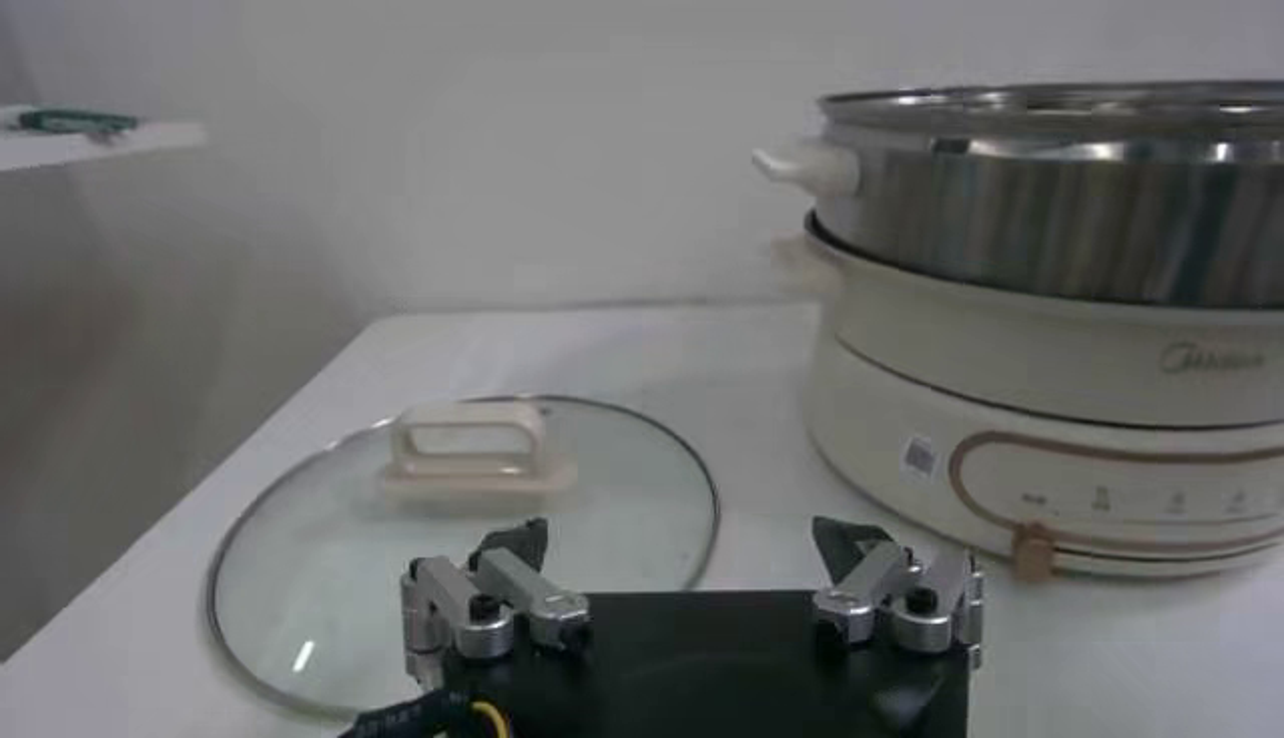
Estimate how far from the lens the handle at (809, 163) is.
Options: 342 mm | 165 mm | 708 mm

342 mm

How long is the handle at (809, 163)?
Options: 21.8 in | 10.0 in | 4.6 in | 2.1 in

2.1 in

